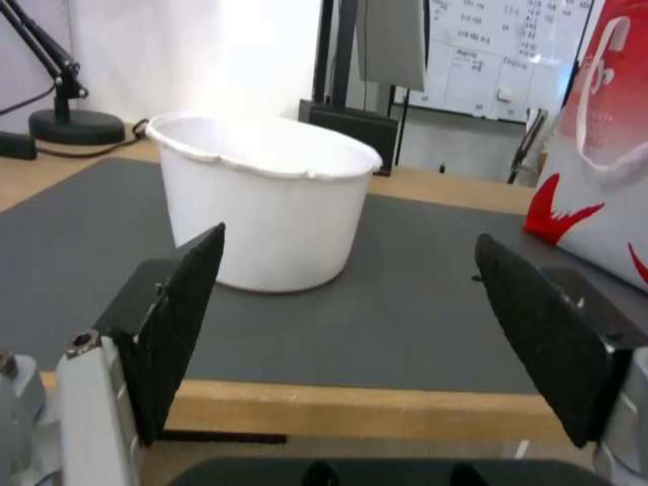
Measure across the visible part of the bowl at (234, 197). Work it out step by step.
True size: about 18.3 cm
Edges: (163, 182), (358, 224)
Size in the image = sqrt((358 - 163)^2 + (224 - 182)^2) = 199 px
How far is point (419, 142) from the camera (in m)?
3.03
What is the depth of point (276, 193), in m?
0.26
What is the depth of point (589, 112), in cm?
43.8
